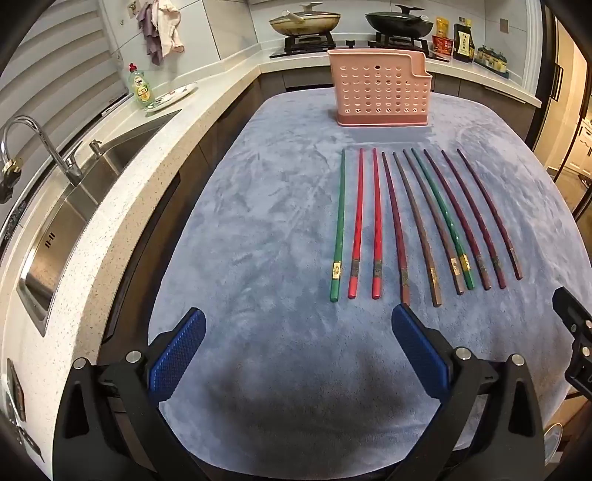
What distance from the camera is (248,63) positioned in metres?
0.717

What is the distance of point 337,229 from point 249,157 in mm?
218

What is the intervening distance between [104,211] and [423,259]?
1.427 ft

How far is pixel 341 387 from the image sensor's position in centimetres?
15.8

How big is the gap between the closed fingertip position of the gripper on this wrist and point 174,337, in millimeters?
72

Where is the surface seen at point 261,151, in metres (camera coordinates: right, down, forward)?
(-0.062, -0.154, 0.374)

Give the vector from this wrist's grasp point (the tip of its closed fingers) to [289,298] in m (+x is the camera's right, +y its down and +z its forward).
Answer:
(-0.007, 0.022, 0.085)

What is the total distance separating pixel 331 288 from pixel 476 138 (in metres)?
0.422

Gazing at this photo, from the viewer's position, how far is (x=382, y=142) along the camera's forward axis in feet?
1.099

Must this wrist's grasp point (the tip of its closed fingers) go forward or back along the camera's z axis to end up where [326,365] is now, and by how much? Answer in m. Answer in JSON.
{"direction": "forward", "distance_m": 0.042}

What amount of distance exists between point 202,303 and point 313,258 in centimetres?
13.1

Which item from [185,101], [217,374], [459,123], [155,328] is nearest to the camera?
[217,374]

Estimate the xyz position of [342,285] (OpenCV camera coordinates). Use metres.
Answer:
(0.044, 0.043, 0.214)

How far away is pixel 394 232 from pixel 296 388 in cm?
18.7

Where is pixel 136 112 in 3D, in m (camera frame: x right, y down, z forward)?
(-0.698, -0.556, 0.689)

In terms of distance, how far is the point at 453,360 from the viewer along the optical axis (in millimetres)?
60

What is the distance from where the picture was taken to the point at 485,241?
0.660ft

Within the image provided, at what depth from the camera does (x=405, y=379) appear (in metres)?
0.150

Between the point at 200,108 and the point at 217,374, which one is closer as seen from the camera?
the point at 217,374

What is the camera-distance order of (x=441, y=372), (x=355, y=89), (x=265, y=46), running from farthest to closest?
(x=265, y=46) > (x=355, y=89) > (x=441, y=372)

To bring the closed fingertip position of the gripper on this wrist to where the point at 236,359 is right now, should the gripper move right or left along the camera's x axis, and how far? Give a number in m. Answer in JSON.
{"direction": "left", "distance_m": 0.056}

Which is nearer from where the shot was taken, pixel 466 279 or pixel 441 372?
pixel 441 372

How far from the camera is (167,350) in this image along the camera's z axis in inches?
2.80

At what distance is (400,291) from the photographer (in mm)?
196

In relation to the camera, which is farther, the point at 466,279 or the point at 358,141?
the point at 358,141

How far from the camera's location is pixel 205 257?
0.262 meters

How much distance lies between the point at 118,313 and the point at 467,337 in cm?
38.9
